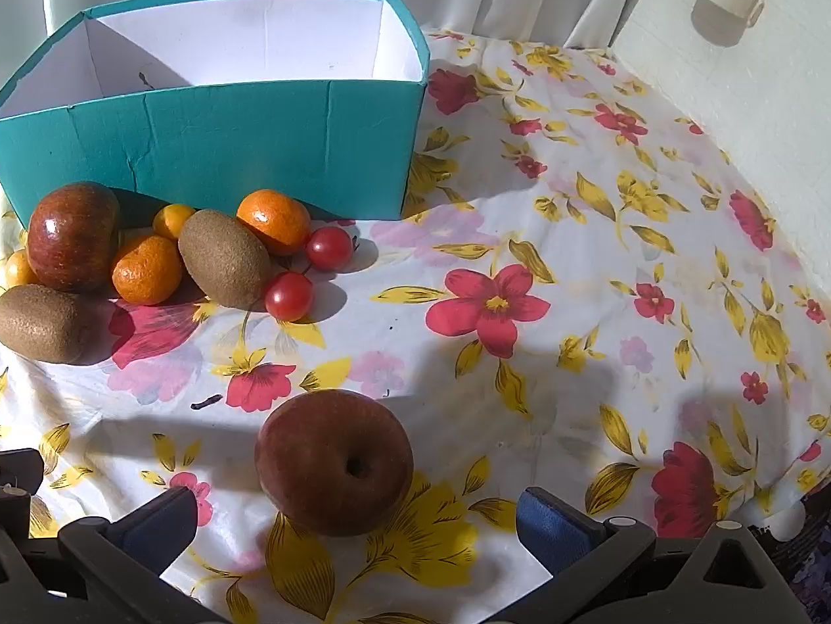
Which of these is closer to the viewer: the brown fruit @ (332,454) or the mandarin @ (280,219)?
The brown fruit.
Which of these is closer to the viewer: the teal box or the floral cloth @ (583,312)?
The teal box.
How long would a straight line from the mandarin @ (280,219) to the floral cloth @ (583,312) be (centimeters)? Roughly is fine.
21 centimeters.
The brown fruit @ (332,454) width (centimeters)? Roughly is fine.
7 centimeters.
